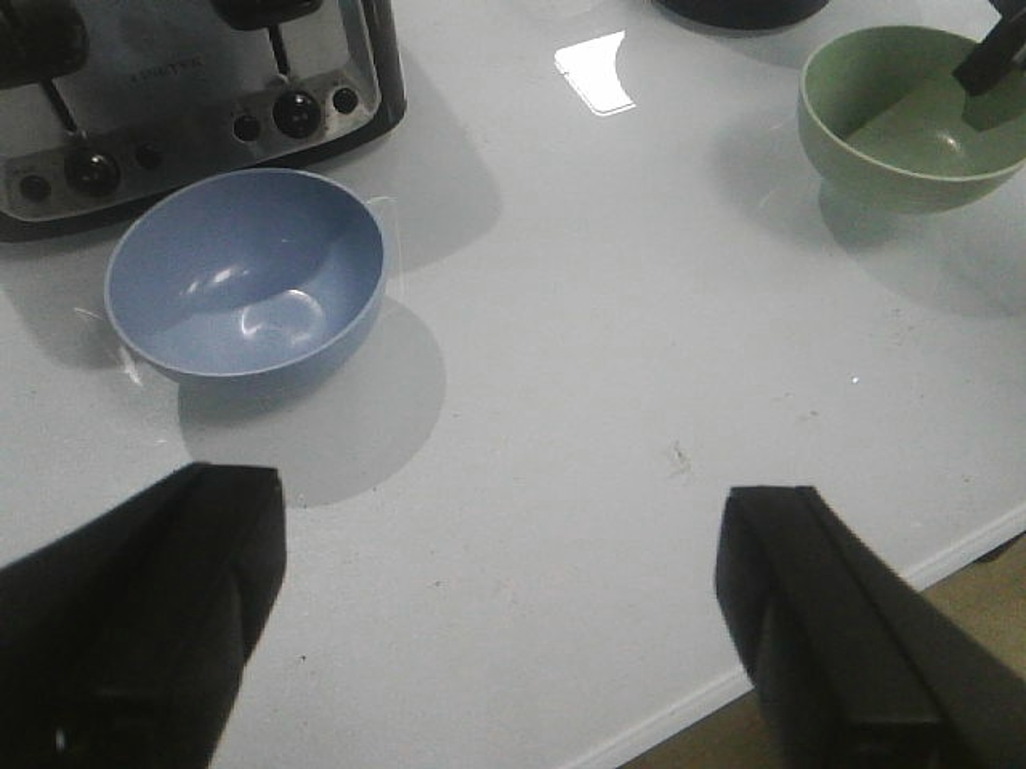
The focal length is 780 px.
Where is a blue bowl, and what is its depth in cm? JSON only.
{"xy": [250, 273], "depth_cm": 43.8}
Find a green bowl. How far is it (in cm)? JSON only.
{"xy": [885, 132], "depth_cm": 49.7}
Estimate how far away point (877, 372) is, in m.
0.418
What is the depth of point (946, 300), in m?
0.446
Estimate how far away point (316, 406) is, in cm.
40.2
